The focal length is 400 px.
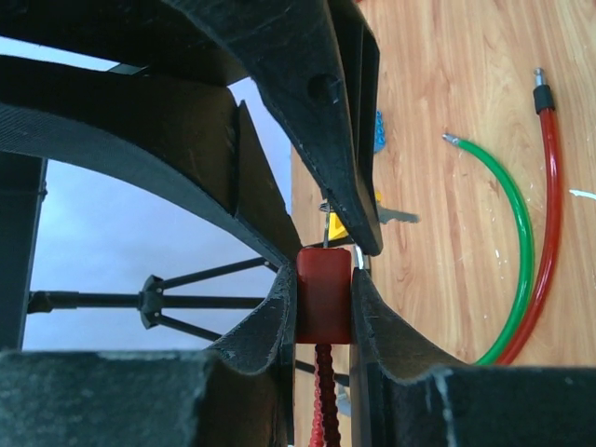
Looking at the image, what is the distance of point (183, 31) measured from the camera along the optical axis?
98mm

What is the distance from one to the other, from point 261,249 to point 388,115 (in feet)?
1.719

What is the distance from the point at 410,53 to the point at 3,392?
64.1cm

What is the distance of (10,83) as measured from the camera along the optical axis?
78 millimetres

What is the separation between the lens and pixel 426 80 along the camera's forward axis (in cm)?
54.5

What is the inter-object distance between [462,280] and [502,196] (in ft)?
0.350

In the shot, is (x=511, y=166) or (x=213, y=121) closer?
(x=213, y=121)

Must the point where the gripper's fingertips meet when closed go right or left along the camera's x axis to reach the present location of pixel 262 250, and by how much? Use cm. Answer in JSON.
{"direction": "left", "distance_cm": 2.4}

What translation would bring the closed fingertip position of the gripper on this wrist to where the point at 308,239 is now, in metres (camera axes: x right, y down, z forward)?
(0.012, 0.014, 0.651)

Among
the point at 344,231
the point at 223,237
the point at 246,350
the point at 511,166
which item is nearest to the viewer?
the point at 246,350

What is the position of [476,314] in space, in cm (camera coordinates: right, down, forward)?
(20.0, 10.2, 43.3)

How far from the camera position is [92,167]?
4.15 inches

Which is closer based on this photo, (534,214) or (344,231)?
(534,214)

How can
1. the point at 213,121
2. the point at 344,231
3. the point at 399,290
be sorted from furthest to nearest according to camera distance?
the point at 344,231
the point at 399,290
the point at 213,121

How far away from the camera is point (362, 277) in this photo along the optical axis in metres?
0.131

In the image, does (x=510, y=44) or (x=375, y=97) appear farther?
(x=510, y=44)

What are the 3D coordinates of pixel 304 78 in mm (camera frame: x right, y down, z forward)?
(2, -31, 87)

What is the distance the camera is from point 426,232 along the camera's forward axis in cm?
51.4

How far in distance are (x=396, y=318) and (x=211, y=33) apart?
0.073 m

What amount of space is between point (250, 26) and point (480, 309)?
436mm

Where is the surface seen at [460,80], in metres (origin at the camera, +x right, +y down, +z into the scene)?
(0.205, -0.180, 0.491)

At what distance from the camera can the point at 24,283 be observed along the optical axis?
446mm

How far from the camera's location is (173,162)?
110 millimetres

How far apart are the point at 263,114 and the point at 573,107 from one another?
0.674 m

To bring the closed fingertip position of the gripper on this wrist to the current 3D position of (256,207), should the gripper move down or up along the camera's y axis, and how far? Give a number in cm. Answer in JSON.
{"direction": "up", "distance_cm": 2.5}

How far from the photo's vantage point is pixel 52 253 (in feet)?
2.288

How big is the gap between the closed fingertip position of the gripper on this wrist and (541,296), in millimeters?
312
